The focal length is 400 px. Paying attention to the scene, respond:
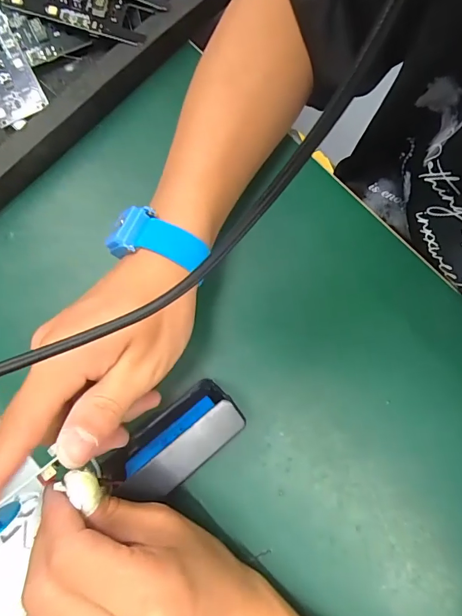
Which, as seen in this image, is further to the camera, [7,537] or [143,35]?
[143,35]

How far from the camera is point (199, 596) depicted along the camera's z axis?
0.17m

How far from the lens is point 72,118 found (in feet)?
0.93

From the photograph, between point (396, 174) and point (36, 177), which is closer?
point (36, 177)

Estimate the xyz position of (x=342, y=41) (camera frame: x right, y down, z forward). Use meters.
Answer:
(0.074, -0.178, 0.263)

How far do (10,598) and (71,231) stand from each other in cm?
22.2

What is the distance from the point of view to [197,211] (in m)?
0.24

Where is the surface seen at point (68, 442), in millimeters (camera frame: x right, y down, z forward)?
(-70, 57, 169)

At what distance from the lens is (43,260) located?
0.29 meters

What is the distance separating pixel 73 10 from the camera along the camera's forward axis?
0.28 meters

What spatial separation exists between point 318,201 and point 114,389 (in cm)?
21.3

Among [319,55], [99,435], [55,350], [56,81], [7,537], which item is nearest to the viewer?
[55,350]

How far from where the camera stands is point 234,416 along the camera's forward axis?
0.777 feet

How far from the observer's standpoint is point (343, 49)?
0.27 meters

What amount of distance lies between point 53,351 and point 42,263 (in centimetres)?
16.1

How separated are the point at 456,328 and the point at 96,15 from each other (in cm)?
35.7

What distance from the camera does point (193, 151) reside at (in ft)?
0.78

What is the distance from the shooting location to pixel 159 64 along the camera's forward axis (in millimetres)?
310

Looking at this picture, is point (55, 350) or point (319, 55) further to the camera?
point (319, 55)

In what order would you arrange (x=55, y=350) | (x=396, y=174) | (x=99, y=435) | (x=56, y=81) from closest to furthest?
(x=55, y=350) → (x=99, y=435) → (x=56, y=81) → (x=396, y=174)

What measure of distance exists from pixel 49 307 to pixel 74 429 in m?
0.14

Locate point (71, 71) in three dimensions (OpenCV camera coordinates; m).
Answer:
(-0.125, -0.186, 0.302)
